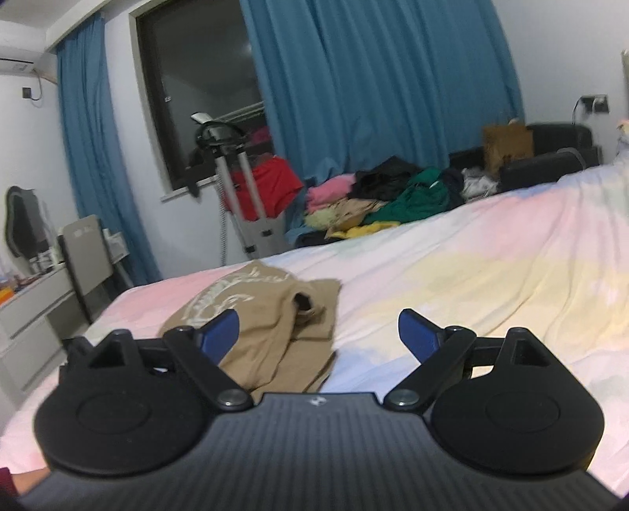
I wonder if the surface at (198, 63) is further away from the camera than the surface at (434, 210). yes
Estimate how far from the lens the surface at (385, 298) is. Measure in m. 0.40
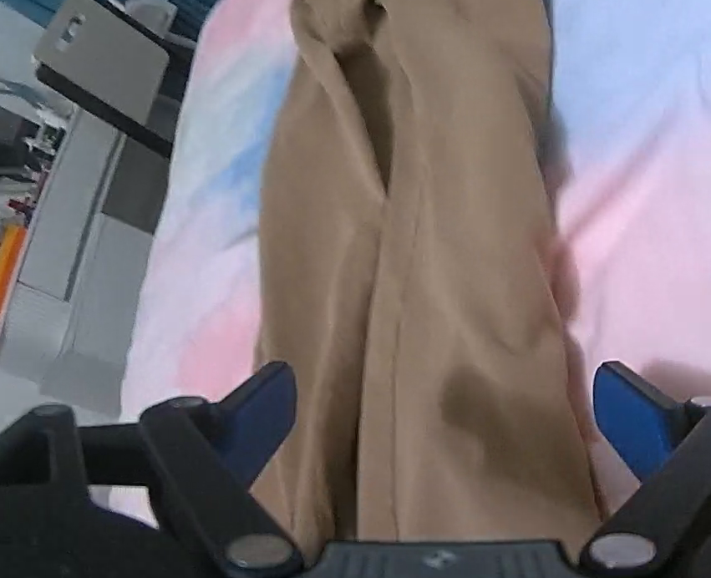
I wonder if the surface at (369, 574) is further away from the camera than the surface at (208, 139). no
Estimate how far from the lens the surface at (134, 453) is. Measure in m. 0.09
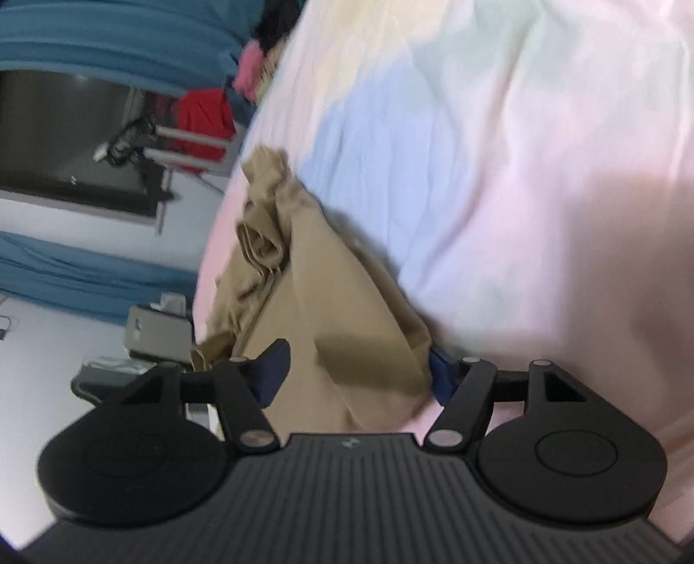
I wonder if the surface at (100, 285) is further away from the camera than the surface at (204, 119). yes
Estimate how far from the lens the surface at (108, 214) is. Measure in m. 1.49
